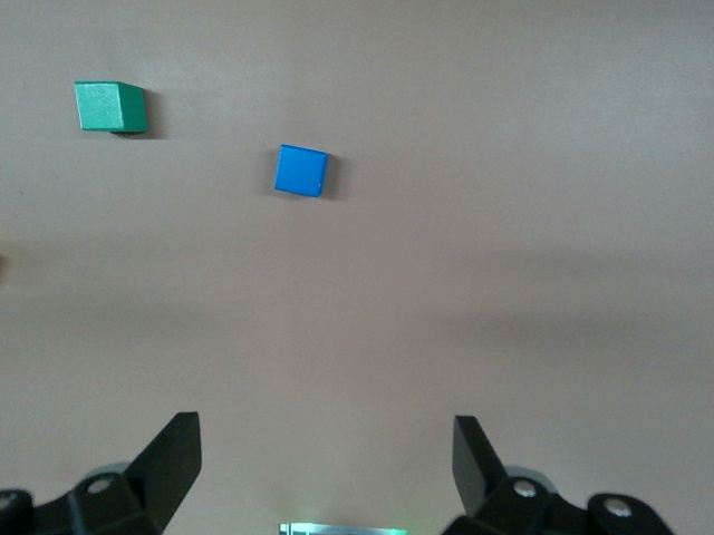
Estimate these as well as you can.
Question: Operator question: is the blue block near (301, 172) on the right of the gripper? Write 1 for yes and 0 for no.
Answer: 0

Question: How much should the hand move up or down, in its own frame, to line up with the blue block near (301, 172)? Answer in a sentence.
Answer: The gripper's vertical error to the blue block near (301, 172), expressed in its own frame, is 0.129m up.

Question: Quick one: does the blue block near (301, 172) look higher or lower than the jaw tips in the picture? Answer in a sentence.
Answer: In the picture, the blue block near (301, 172) appears higher than the jaw tips.

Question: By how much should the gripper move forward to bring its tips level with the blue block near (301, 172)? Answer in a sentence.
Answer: The fingertips would draw even with the blue block near (301, 172) after a forward move of 0.323m.

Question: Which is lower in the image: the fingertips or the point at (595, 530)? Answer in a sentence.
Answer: The point at (595, 530) is lower in the image.

